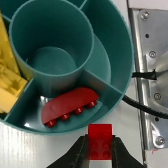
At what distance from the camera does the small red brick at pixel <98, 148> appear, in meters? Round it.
Roughly 0.15 m from the viewpoint.
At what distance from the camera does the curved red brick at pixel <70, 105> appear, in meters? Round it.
Roughly 0.22 m from the viewpoint.
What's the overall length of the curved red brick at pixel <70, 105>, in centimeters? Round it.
About 6 cm.
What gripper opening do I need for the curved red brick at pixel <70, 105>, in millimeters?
That'd be about 21 mm.
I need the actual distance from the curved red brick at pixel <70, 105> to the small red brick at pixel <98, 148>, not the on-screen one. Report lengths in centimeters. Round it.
8 cm or so.
